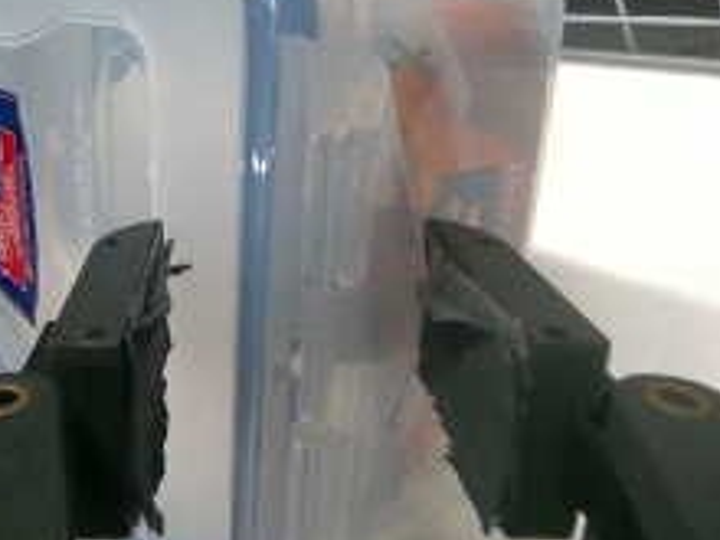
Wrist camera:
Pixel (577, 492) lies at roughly 7.7 centimeters from the camera.
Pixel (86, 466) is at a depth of 7.0 centimeters.
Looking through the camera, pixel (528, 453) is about 7.8 centimeters away.
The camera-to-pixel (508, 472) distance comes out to 8.0 centimeters.
